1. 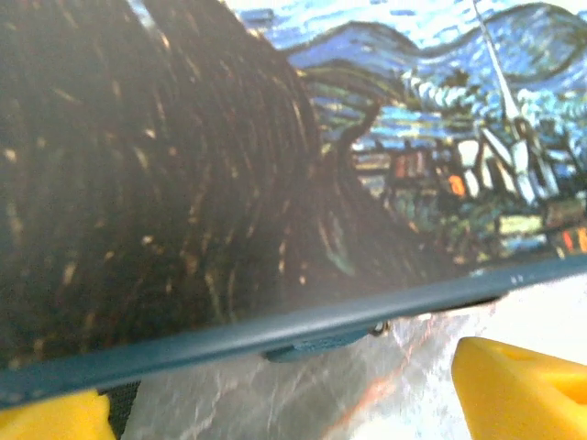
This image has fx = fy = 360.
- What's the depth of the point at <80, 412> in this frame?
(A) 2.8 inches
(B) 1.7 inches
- (A)
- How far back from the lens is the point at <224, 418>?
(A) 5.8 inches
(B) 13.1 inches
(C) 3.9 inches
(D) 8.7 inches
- (C)
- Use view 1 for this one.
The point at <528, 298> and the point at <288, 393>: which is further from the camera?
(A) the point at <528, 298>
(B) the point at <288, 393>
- (A)
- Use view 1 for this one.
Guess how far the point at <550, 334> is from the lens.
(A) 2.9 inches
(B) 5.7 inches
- (B)
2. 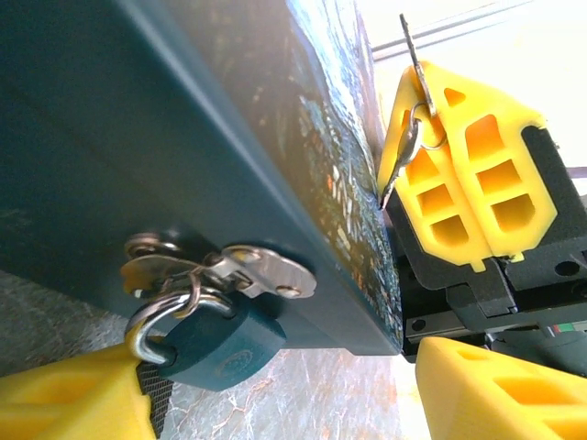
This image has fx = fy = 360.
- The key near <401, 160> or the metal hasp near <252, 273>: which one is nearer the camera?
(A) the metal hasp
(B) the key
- (A)
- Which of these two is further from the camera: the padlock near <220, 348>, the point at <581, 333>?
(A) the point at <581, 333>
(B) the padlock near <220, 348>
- (A)
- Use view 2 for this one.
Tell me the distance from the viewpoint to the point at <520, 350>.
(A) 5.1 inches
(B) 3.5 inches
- (A)
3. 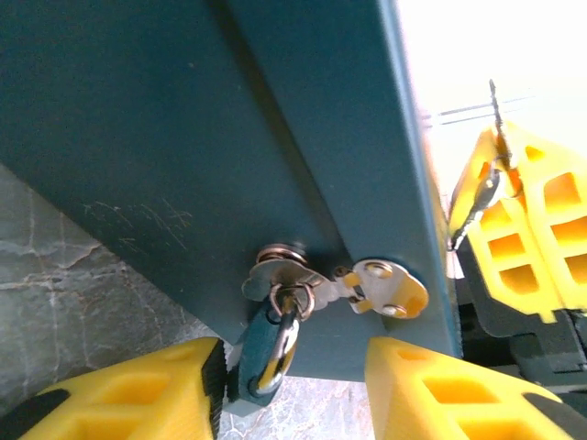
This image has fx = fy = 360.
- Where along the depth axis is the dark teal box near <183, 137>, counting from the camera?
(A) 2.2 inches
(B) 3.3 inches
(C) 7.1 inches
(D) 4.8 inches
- (A)
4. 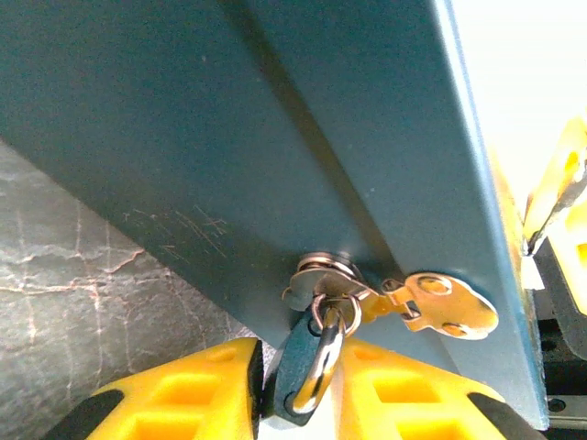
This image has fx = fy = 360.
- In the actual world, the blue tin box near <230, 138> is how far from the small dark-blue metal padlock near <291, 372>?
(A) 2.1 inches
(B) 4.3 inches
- (A)
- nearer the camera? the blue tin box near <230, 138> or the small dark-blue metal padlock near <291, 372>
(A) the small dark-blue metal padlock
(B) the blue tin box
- (B)
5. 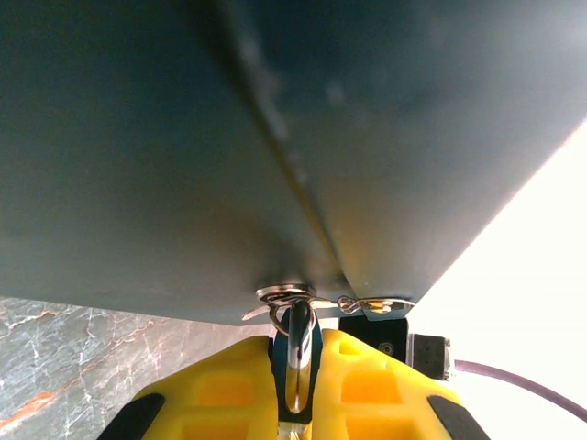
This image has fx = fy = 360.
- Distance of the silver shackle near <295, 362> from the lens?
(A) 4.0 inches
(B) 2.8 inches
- (B)
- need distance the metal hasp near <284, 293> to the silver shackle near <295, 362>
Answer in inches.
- 0.6 inches
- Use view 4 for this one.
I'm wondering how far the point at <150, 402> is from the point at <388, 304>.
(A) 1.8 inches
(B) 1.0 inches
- (A)
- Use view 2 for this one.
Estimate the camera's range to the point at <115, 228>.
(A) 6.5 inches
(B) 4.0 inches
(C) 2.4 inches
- (C)
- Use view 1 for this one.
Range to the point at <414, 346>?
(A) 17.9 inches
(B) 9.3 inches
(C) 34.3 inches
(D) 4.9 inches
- (D)
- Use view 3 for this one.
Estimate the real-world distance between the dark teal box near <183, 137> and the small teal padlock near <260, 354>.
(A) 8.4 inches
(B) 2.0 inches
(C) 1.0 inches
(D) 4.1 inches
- (B)
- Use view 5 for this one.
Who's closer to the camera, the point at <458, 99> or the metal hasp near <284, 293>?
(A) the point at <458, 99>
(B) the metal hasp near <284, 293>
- (A)
